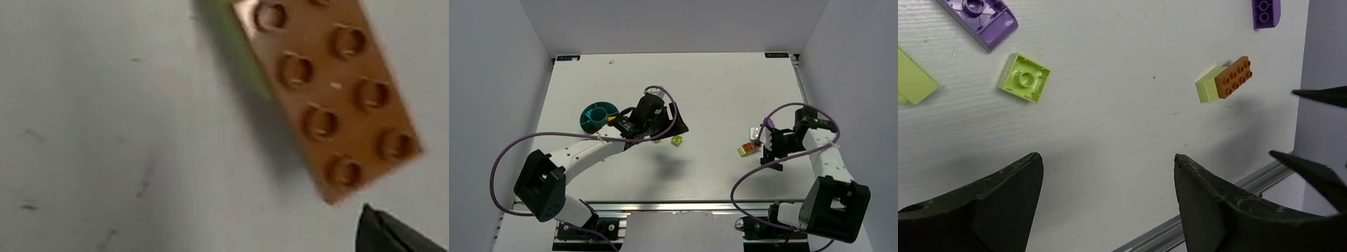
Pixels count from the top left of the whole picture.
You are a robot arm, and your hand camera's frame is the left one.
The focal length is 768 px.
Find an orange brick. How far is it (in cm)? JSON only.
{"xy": [338, 71], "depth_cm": 20.6}
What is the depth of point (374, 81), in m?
0.20
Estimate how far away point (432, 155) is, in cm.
24.9
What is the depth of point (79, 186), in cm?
23.1
